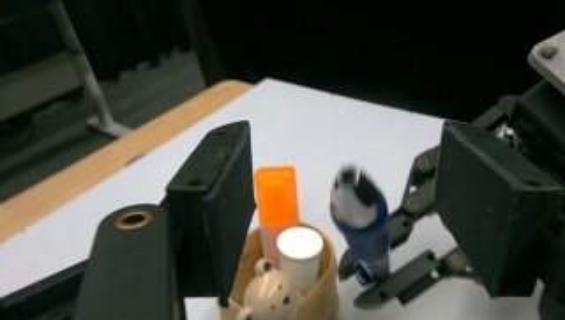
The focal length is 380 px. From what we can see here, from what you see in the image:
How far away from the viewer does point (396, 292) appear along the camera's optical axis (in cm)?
15.9

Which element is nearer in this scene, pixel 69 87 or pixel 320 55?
pixel 320 55

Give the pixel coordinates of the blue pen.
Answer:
[361,223]

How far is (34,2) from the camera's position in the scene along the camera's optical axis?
1068mm

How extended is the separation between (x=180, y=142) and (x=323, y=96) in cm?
21.9

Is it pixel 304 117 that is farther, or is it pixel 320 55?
pixel 320 55

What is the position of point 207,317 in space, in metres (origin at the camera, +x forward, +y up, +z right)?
(0.301, -0.122, -0.058)

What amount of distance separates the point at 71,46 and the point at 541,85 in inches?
71.64

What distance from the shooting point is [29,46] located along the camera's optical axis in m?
1.91

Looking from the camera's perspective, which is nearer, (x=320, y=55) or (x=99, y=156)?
(x=99, y=156)

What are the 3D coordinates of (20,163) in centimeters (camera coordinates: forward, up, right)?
(174.1, -1.7, -111.7)

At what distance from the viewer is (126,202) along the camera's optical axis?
0.43m

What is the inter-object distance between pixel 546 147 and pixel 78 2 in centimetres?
235.2

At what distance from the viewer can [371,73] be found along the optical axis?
106.6 centimetres

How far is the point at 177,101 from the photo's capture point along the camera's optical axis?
80.60 inches

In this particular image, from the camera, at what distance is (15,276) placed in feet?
1.17

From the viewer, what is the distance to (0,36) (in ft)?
5.94

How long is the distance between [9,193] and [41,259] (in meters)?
1.46
